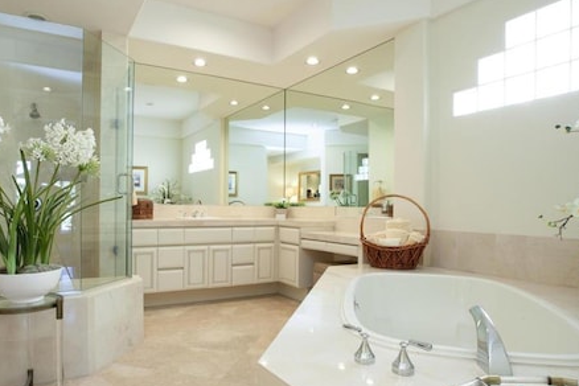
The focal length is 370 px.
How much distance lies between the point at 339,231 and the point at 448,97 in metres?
1.55

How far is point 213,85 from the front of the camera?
3925 mm

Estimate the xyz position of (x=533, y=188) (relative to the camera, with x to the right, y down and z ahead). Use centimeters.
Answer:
(138, -2, 229)

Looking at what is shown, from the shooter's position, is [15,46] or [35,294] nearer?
[35,294]

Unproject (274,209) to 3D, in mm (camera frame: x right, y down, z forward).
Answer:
(-200, 201, 4332)

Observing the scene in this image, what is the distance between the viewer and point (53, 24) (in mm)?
2564

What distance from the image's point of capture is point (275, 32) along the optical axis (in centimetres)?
354

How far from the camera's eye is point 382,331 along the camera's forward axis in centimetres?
204

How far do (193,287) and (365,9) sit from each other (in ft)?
8.73

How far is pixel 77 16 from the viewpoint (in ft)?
8.42

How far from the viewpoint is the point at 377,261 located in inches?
98.8

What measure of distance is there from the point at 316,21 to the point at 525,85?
1.52 meters

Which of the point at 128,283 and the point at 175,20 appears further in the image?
the point at 175,20

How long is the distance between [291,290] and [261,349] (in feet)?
4.78

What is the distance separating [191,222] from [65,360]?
1603 millimetres

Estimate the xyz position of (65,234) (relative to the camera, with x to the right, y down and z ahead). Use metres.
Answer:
(-1.48, 0.28, 2.28)

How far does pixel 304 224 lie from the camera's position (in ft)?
11.6

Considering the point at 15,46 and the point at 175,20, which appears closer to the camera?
the point at 15,46

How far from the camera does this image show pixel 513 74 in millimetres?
2414

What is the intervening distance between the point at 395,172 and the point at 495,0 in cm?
123

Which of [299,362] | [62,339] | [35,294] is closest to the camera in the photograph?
[299,362]

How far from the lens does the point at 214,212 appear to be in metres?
4.03

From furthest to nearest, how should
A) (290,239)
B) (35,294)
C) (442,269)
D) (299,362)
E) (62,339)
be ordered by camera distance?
(290,239) > (442,269) > (62,339) > (35,294) > (299,362)
